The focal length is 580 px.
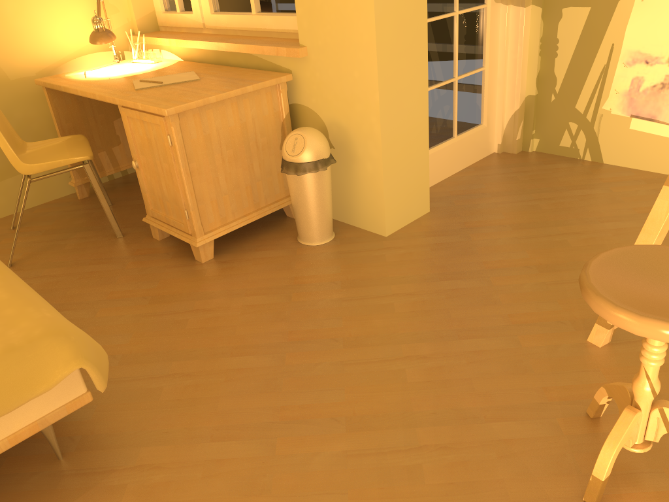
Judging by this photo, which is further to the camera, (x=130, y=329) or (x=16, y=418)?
(x=130, y=329)

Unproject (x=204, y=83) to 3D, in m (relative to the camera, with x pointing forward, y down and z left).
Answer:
(2.67, -0.77, 0.60)

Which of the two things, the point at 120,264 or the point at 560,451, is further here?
the point at 120,264

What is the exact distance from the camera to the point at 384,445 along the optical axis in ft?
5.30

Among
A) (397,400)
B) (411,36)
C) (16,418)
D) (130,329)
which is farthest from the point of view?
(411,36)

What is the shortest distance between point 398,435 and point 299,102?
5.63 feet

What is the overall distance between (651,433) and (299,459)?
0.90 metres

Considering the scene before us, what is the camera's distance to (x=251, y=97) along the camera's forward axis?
262 centimetres

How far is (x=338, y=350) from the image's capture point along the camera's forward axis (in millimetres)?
2006

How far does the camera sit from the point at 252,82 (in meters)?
2.59

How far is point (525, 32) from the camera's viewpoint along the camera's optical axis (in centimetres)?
322

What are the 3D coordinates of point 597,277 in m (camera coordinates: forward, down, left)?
(1.27, 0.06, -0.58)

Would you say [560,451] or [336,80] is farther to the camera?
[336,80]

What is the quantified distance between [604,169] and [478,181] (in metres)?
0.70

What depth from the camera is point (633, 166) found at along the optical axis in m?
3.18

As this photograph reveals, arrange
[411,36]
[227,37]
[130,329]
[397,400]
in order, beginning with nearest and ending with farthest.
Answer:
[397,400] → [130,329] → [411,36] → [227,37]

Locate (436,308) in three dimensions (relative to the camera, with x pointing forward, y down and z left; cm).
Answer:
(217, 22, -38)

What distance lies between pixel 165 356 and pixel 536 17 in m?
2.65

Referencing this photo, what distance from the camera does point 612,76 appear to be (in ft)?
10.1

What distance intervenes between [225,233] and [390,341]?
3.39ft

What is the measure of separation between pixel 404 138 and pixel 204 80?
38.9 inches

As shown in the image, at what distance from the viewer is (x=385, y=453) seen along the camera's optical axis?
1.59m

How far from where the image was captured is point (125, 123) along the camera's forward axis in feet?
8.63
